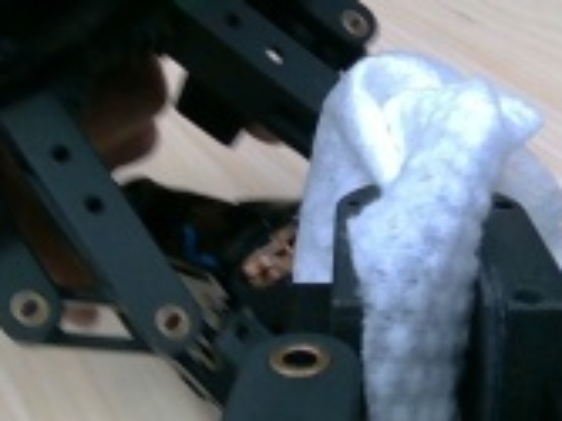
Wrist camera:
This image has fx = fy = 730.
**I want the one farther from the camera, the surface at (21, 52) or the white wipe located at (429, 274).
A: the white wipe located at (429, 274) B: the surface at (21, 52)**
B

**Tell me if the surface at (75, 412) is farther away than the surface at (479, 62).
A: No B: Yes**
A

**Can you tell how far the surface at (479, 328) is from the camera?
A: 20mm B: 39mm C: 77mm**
C

